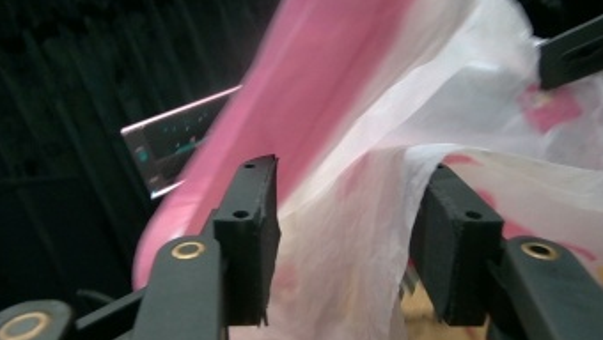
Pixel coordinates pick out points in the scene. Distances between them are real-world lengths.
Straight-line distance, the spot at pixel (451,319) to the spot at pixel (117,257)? 202.5 cm.
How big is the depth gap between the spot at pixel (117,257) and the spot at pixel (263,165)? 173.7 cm.
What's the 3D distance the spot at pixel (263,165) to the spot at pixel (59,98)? 216.6 cm.
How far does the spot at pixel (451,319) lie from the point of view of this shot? 7.8 cm.
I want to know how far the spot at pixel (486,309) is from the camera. 7.4 cm.
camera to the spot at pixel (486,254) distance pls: 7.4 cm.
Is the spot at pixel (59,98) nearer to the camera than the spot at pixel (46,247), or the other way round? The spot at pixel (46,247).
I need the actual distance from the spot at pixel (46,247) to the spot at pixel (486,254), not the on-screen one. 150.7 cm.
